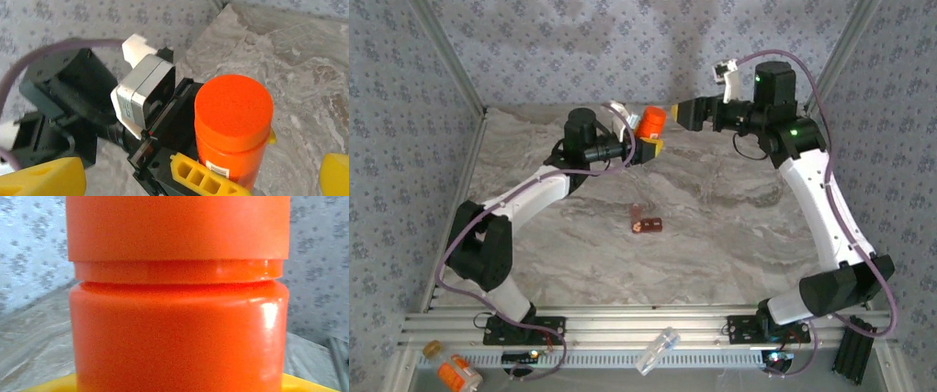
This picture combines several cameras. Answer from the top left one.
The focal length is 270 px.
In this image, is the orange cap seen at column 235, row 106 narrower than 10 cm? Return JSON. -> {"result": true}
Where along the depth axis is the orange cap seen at column 235, row 106, counting from the camera (cm)? Return JSON. -> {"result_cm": 16.4}
